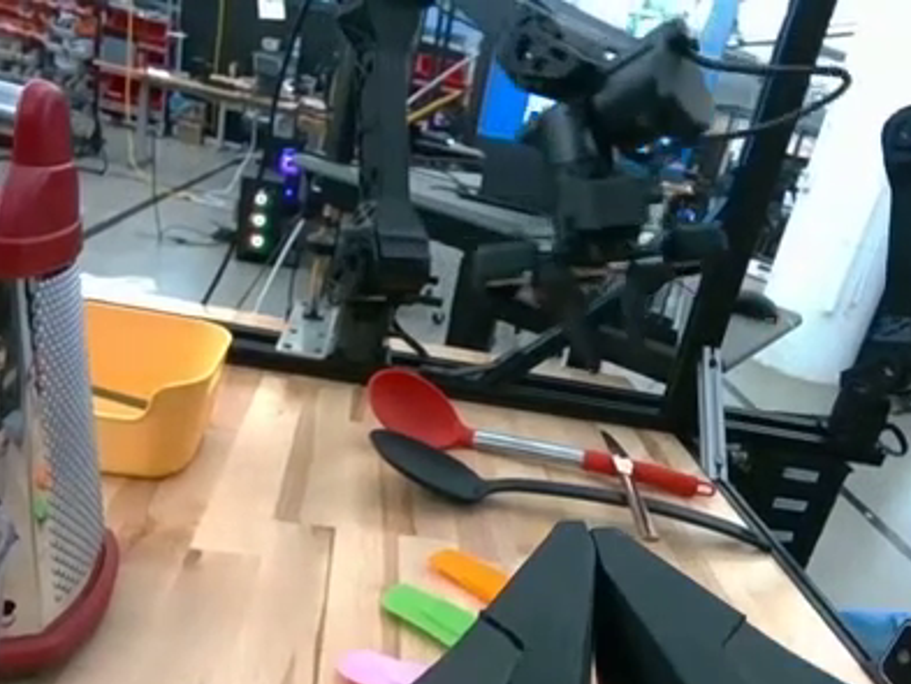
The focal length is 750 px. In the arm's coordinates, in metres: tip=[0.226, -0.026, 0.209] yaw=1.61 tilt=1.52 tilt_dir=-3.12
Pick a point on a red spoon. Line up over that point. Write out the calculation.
Red spoon: at (418, 404)
Spot straight below the gripper: below the picture
Offset right in the picture ≈ -0.050 m
Offset up in the picture ≈ 0.413 m
Picture right, in the arm's axes = (cos(yaw), sin(yaw)) = (cos(1.61), sin(1.61)) = (-0.039, 0.999)
Picture up, in the arm's axes = (-sin(yaw), cos(yaw)) = (-0.999, -0.039)
Move = offset right × picture right + offset up × picture up = -0.050 × (-0.039, 0.999) + 0.413 × (-0.999, -0.039) = (-0.411, -0.066) m
Target = tip + move = (0.226, -0.026) + (-0.411, -0.066) = (-0.185, -0.092) m
Distance to move = √((-0.411)² + (-0.066)²) = 0.416 m
Lined up already (within 0.02 m)? 0.416 ≥ 0.02, so no
